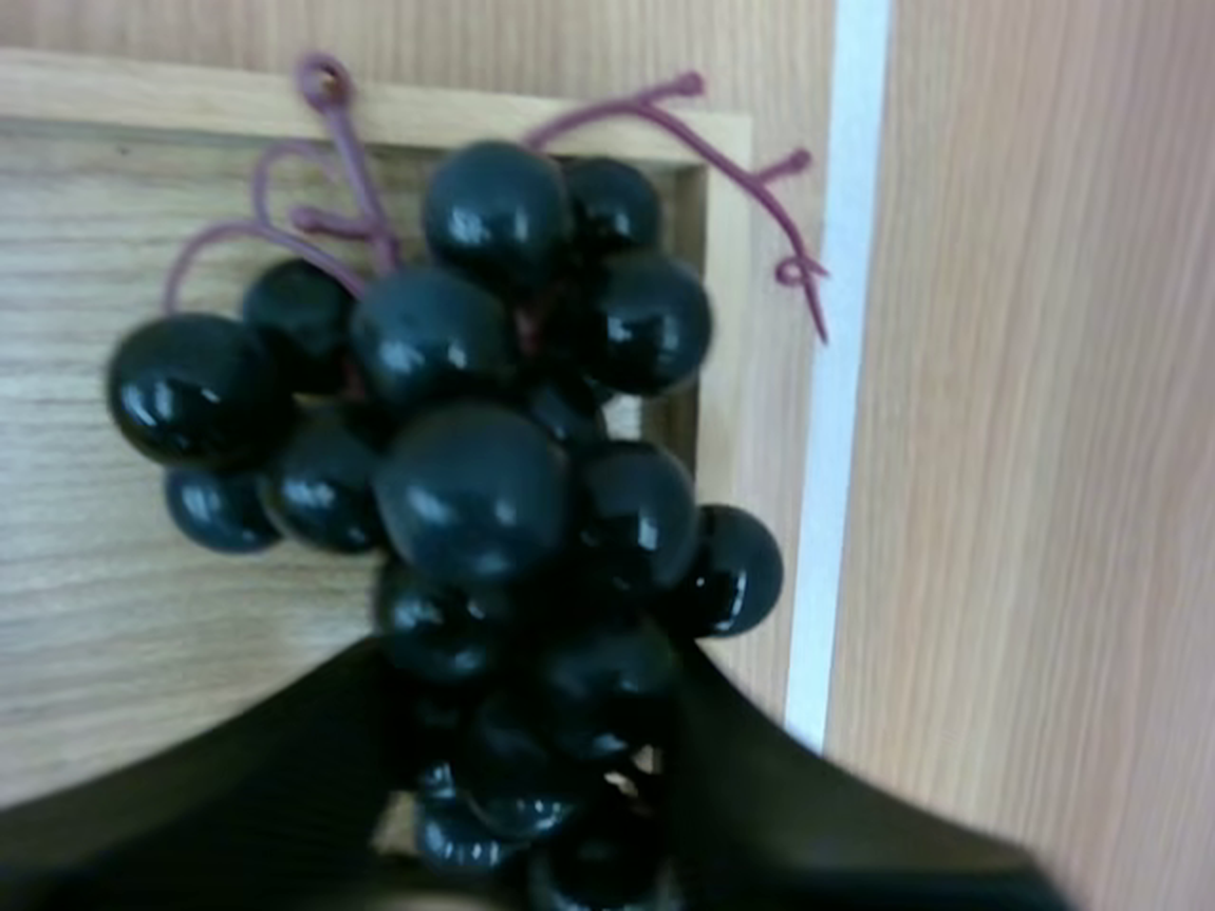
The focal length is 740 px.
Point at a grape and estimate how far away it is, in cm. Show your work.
Location: (477, 477)
Edges: (381, 516), (568, 472)
Apparent size = sqrt((568 - 381)^2 + (516 - 472)^2) = 192 px
Actual size: about 2.1 cm
Depth = focal length * actual size / apparent size = 740 * 2.1 / 192 = 8.1 cm
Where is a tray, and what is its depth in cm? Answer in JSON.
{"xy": [114, 190], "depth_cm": 11.2}
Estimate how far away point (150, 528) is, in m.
0.13
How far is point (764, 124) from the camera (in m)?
0.15
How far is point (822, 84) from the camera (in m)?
0.15
